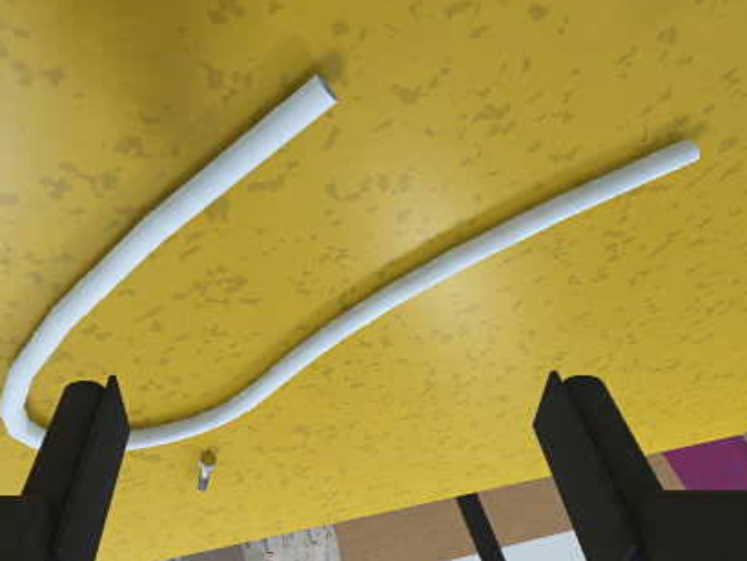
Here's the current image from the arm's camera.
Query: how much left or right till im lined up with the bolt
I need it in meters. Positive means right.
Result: -0.040
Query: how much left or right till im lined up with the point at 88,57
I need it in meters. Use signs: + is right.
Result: -0.042
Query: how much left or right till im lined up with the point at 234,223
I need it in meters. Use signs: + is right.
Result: -0.021
